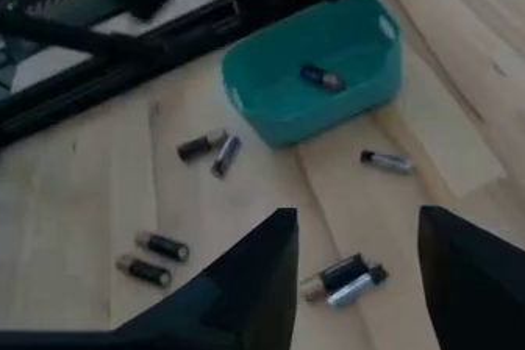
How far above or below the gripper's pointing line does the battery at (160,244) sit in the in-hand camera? It's 167 millimetres down.
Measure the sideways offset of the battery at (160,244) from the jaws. Roughly 127 millimetres to the left.
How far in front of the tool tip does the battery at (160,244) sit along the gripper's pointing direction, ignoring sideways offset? About 258 millimetres.
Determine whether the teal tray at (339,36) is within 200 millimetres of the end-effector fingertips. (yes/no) no
